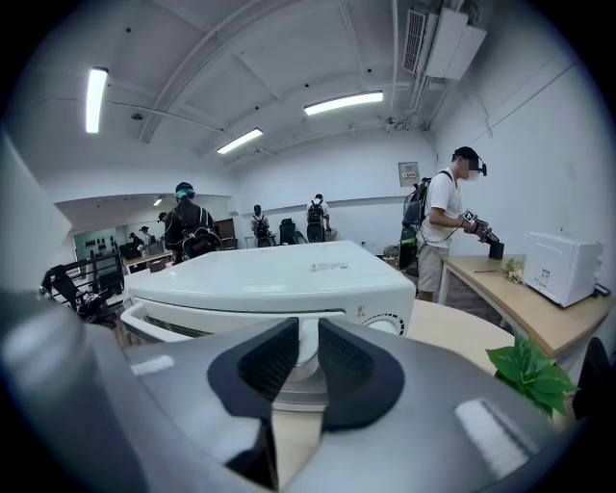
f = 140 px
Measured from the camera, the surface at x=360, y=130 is 2868 millimetres away.
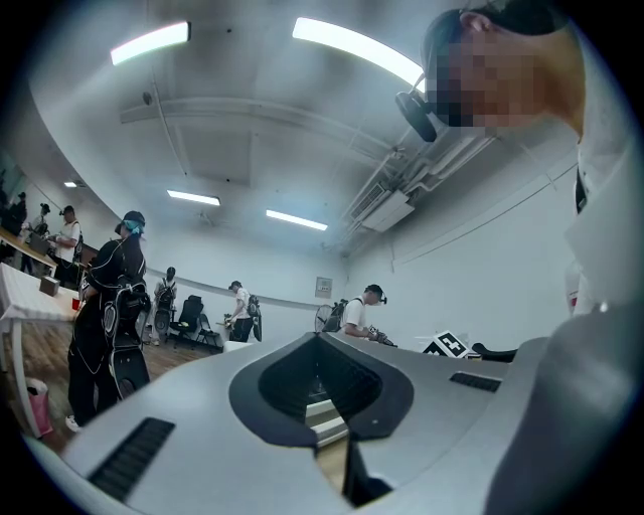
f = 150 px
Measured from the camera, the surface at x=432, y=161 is 1539 millimetres away.
